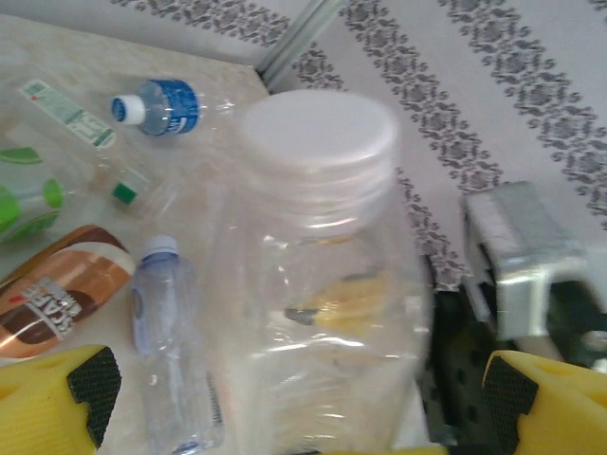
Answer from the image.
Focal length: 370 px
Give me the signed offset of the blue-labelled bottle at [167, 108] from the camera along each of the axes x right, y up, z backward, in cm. (-14.4, 13.6, -41.2)
